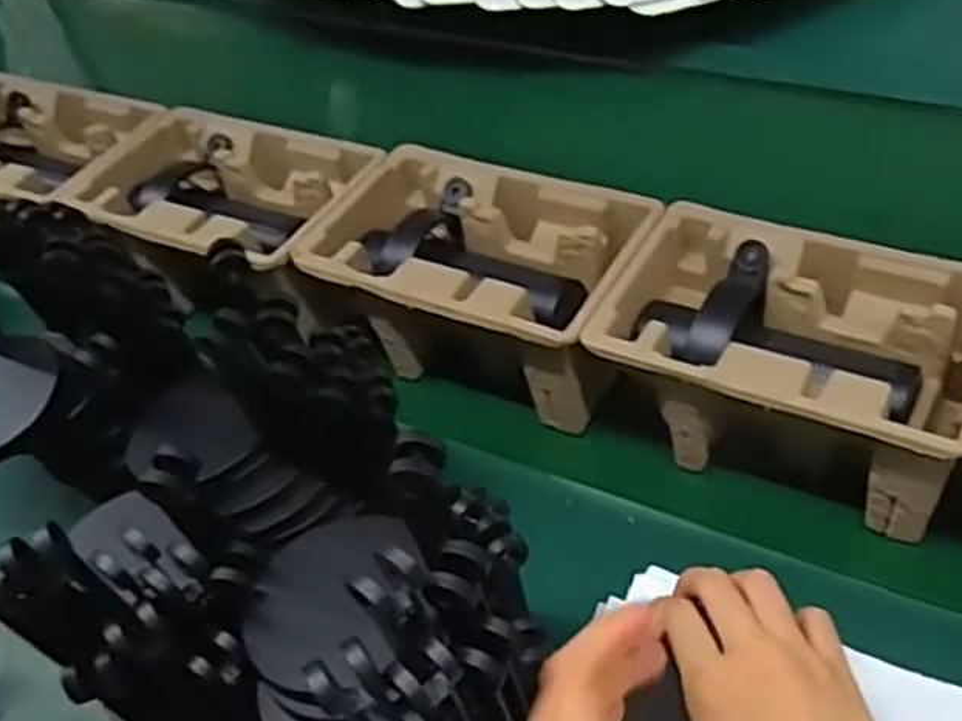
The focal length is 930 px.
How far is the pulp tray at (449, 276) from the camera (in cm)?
67.5
